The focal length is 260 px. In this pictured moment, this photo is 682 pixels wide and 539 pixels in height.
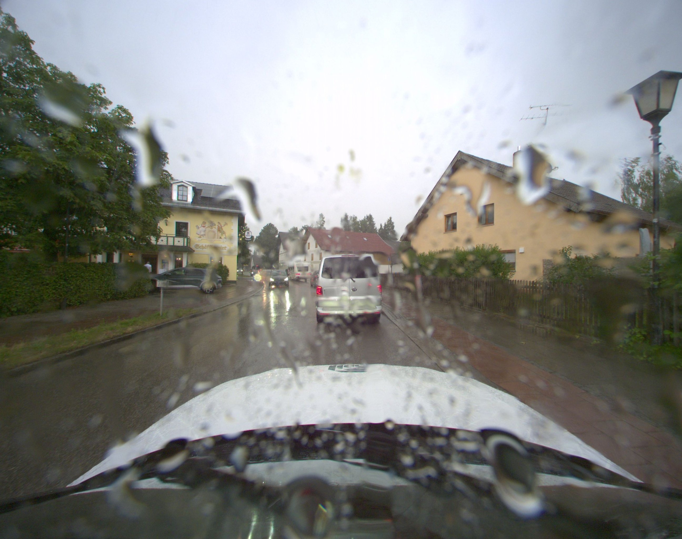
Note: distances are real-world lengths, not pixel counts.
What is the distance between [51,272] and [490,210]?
20983mm

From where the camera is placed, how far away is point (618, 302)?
4429mm

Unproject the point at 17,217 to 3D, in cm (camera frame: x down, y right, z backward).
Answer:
(-145, -962, -747)

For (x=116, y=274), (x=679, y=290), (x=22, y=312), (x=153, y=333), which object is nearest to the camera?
(x=679, y=290)

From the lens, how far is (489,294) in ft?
26.6

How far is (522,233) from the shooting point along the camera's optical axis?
502 inches

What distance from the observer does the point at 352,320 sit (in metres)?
6.66

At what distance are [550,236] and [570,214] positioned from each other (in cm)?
113

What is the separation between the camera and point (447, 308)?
8944 mm

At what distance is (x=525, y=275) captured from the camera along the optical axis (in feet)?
41.3

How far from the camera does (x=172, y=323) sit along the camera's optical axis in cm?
785

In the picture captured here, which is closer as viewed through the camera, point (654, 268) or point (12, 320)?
point (654, 268)

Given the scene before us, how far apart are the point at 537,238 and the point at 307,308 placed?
11.8m

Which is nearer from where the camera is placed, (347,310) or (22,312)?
(347,310)

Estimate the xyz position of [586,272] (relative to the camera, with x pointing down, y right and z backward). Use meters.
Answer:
(0.12, 7.17, -7.60)

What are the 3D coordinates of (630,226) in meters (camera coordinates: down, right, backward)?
(-2.02, 14.20, -12.72)

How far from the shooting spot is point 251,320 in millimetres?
7933

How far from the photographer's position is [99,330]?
6.12 meters

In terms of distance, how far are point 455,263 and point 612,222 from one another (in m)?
8.53

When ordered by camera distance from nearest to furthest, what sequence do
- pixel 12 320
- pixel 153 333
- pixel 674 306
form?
1. pixel 674 306
2. pixel 153 333
3. pixel 12 320

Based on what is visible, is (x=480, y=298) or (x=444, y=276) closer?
(x=480, y=298)

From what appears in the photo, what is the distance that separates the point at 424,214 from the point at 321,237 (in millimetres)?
30261

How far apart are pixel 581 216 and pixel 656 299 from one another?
9.45 metres
